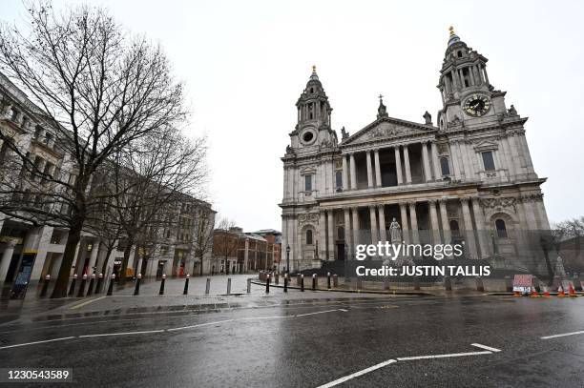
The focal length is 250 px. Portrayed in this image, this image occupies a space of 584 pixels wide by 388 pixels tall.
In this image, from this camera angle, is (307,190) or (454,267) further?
(307,190)

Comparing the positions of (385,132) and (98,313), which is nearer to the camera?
(98,313)

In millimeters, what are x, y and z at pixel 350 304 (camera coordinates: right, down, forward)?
(2592, 4889, 11203)

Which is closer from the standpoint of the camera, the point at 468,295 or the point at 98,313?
the point at 98,313

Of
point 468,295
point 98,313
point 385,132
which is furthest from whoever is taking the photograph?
point 385,132

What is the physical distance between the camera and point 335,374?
3.50 meters

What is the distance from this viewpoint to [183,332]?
237 inches

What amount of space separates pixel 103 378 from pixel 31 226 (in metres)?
27.2

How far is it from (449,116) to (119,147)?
41665mm

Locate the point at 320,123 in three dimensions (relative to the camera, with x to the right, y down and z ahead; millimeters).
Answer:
(5175, -12981, 46625)

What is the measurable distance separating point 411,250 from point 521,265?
36.0ft

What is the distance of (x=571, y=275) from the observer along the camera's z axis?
894 inches

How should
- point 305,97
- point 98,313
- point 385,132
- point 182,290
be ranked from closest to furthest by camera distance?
point 98,313 → point 182,290 → point 385,132 → point 305,97

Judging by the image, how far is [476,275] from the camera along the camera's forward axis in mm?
20031

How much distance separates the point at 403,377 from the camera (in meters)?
3.42

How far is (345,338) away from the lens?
5383 mm

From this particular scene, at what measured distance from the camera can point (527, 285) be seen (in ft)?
50.2

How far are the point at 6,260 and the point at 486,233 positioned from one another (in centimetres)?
4689

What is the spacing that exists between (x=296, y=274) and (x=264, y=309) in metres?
22.8

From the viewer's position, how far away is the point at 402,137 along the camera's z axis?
36.6 m

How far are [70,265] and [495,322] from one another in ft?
55.4

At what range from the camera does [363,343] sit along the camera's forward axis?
5023mm

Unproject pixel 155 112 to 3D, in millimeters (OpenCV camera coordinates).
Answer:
(-6668, -3950, 12352)
